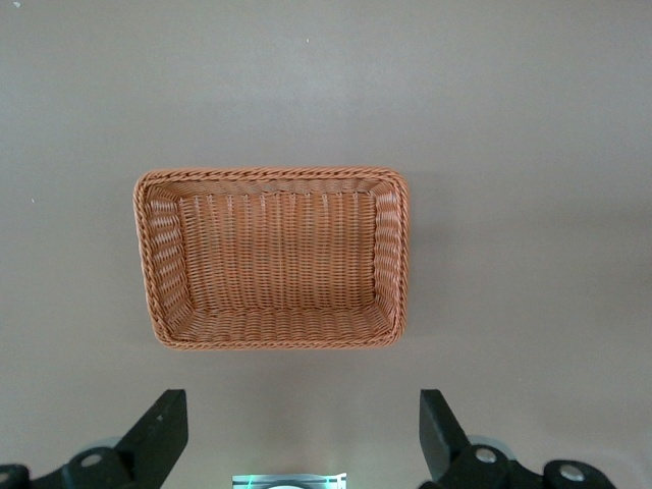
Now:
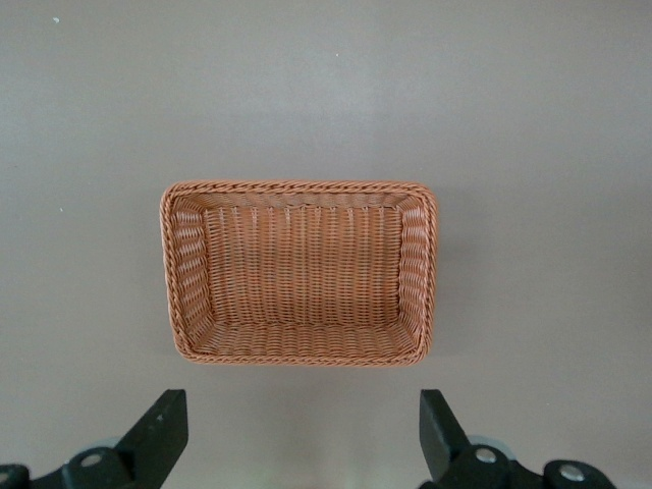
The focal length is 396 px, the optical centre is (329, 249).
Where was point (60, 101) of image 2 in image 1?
[25, 89]
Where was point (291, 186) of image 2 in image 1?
[264, 173]
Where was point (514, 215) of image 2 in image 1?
[484, 198]
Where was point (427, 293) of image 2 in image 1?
[400, 276]
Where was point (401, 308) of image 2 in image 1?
[377, 291]
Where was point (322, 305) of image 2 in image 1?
[299, 290]
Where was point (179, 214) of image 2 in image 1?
[153, 203]
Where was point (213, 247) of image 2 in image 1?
[189, 235]
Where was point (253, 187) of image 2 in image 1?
[226, 175]
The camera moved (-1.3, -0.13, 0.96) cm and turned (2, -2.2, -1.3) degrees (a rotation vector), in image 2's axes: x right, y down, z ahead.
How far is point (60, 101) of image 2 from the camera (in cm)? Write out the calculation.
Same point in image 1: (25, 89)
Lens distortion: small
Without the rotation = (25, 89) rotated by (-2, 2.2, 1.3) degrees = (56, 103)
Parallax in x = 56 - 60 = -4 px, too small to triangulate
Depth ≈ 51.8 cm
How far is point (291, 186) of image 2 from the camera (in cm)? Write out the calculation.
Same point in image 1: (264, 173)
Lens distortion: small
Without the rotation = (264, 173) rotated by (-2, 2.2, 1.3) degrees = (281, 186)
Parallax in x = 281 - 291 = -10 px
Pixels from centre = 281 - 329 = -48 px
Depth = (focal length × move right - pixels from centre × move ahead) / parallax = (396 × (-1.3) - (-48) × 0.96) / (-10) = (-514.8 - (-46.08)) / (-10) = -468.72 / (-10) = 46.9 cm
